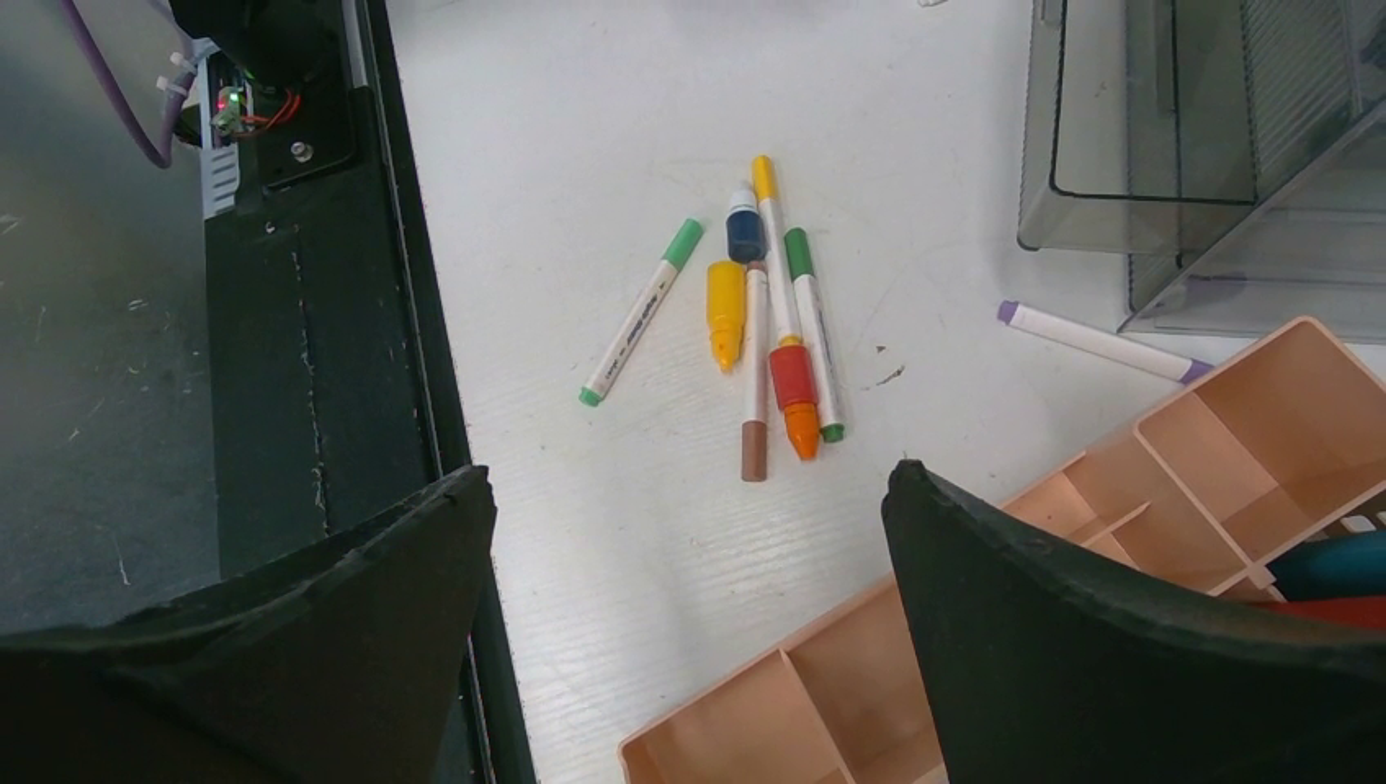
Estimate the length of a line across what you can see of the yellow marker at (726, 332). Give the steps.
Physical size ≈ 6.1 cm
Edge pixels: (726, 262), (726, 371)
Apparent size = 371 - 262 = 109 px
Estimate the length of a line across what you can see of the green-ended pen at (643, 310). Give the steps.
Physical size ≈ 12.4 cm
Edge pixels: (586, 404), (697, 222)
Apparent size = √((697 - 586)² + (404 - 222)²) = 213 px
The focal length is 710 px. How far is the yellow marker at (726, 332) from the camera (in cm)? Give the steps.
Distance from the camera = focal length · physical size / apparent size = 710 · 6.1 / 109 = 39.7 cm
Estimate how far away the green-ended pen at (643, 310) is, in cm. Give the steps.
Distance from the camera = focal length · physical size / apparent size = 710 · 12.4 / 213 = 41.3 cm
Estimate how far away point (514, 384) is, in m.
0.402
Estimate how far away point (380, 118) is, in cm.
47.4
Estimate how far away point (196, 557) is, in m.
0.399
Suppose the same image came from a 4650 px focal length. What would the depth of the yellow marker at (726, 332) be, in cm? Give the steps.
Distance from the camera = focal length · physical size / apparent size = 4650 · 6.1 / 109 = 260.2 cm
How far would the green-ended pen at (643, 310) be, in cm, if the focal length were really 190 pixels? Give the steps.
Distance from the camera = focal length · physical size / apparent size = 190 · 12.4 / 213 = 11.1 cm
